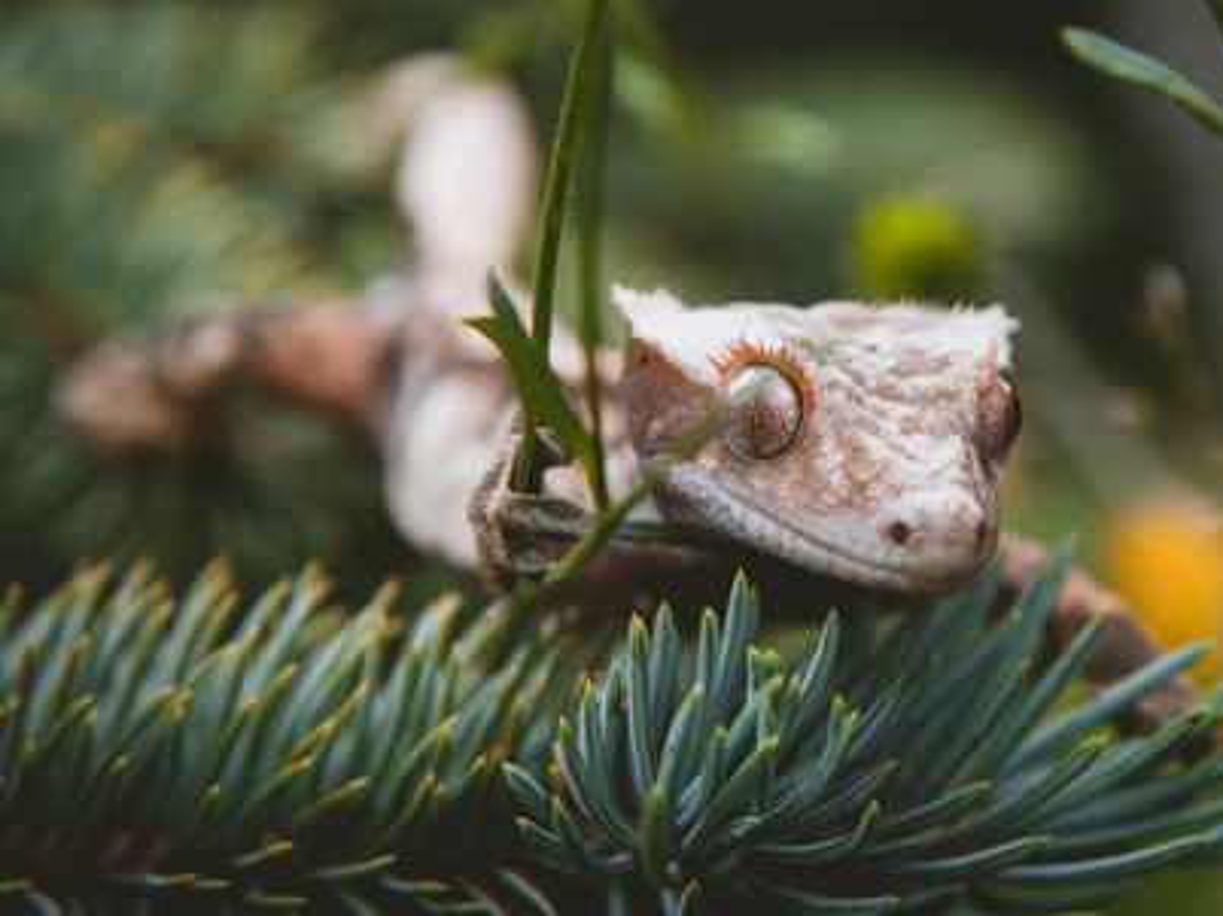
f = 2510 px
(1) Teleop here, how wide is the crested gecko so I can set the jaws? A rough figure will do.
Solution: ~24 mm
(2) Work out how far the crested gecko is from the camera's viewpoint. A rough figure will do.
Solution: ~182 mm
